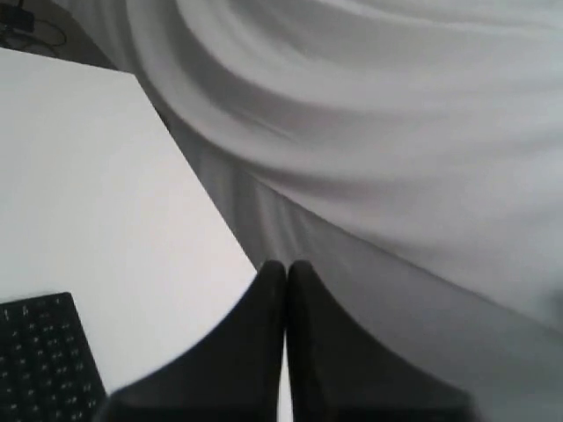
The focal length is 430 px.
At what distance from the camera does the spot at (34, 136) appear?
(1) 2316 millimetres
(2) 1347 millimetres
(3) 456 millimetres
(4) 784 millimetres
4

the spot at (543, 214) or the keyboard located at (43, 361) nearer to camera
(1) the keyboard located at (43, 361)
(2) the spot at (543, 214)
1

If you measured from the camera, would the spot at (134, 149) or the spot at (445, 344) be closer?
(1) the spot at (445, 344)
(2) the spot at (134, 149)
2

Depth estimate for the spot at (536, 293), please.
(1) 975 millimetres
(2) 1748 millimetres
1

